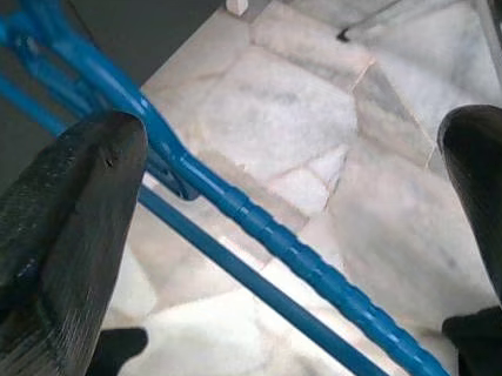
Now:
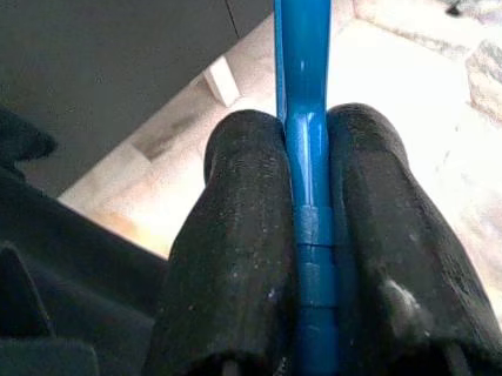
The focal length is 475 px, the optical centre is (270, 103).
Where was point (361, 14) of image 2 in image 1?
[257, 40]
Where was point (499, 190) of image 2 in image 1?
[381, 217]
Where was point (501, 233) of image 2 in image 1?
[382, 258]
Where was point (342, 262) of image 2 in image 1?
on the gripper
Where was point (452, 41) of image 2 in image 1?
[341, 68]
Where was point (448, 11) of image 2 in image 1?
[338, 36]
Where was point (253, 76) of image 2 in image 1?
hidden
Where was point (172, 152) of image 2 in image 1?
hidden
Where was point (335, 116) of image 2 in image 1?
on the gripper
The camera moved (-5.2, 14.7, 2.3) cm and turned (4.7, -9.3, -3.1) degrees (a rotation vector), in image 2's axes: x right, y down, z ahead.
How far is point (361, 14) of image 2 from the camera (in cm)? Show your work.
Same point in image 1: (257, 40)
Lens distortion: small
Corrected for the turn = (257, 40) rotated by (-4.7, 9.3, 3.1) degrees = (337, 80)
Parallax in y = 80 - 14 = 66 px
Pixels from centre = 80 - 103 = -23 px
Depth = (focal length * move down - pixels from centre * move ahead) / parallax = (475 * 14.7 - (-23) * 2.3) / 66 = (6982.5 - (-52.9)) / 66 = 7035.4 / 66 = 106.6 cm
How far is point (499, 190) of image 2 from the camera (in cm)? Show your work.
Same point in image 1: (381, 217)
Lens distortion: small
Corrected for the turn = (381, 217) rotated by (-4.7, 9.3, 3.1) degrees = (462, 275)
Parallax in y = 275 - 190 = 85 px
Pixels from centre = 275 - 103 = 172 px
Depth = (focal length * move down - pixels from centre * move ahead) / parallax = (475 * 14.7 - 172 * 2.3) / 85 = (6982.5 - 395.6) / 85 = 6586.9 / 85 = 77.5 cm
